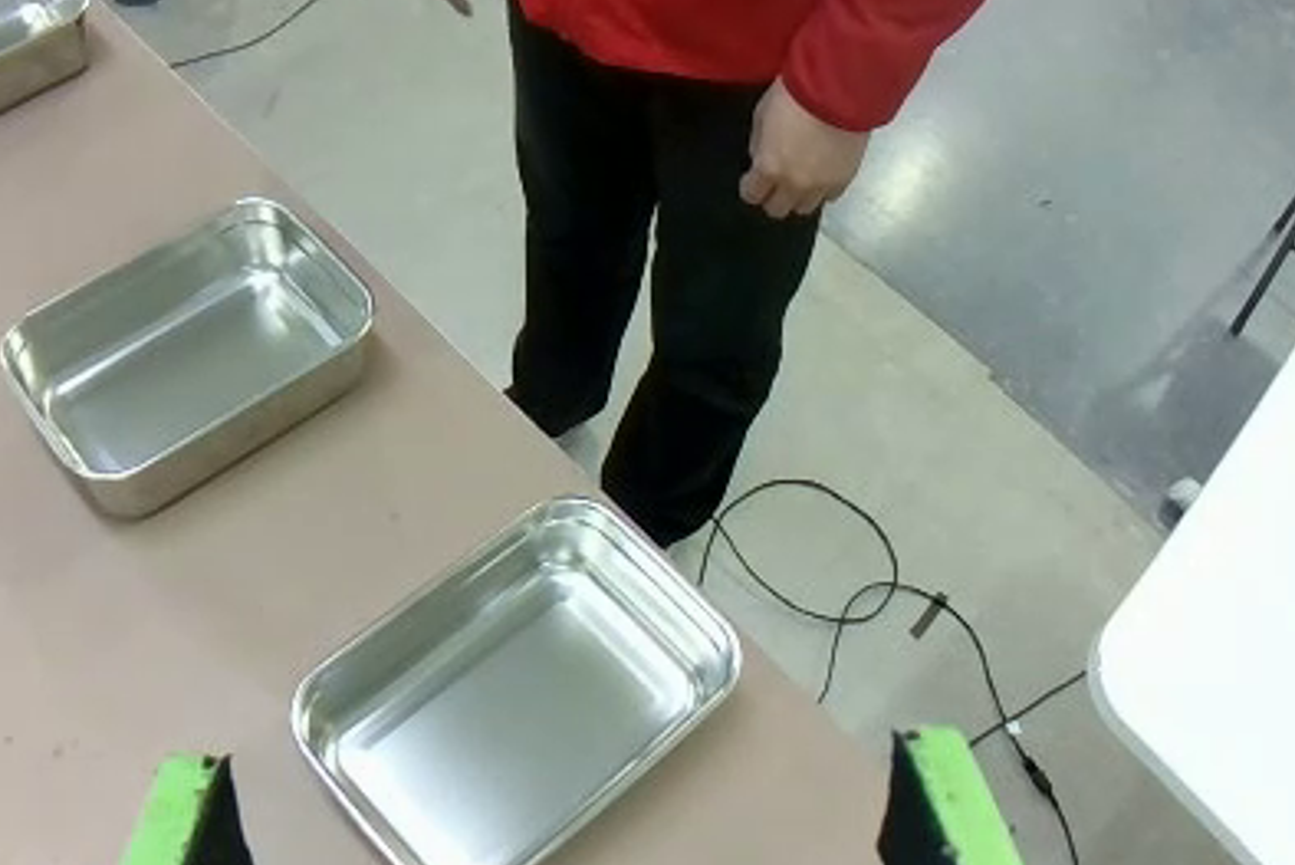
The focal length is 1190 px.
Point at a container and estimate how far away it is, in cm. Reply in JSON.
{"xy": [481, 725], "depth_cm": 55.6}
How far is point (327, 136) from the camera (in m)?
2.097
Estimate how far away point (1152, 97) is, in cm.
239.7
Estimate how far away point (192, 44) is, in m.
2.235
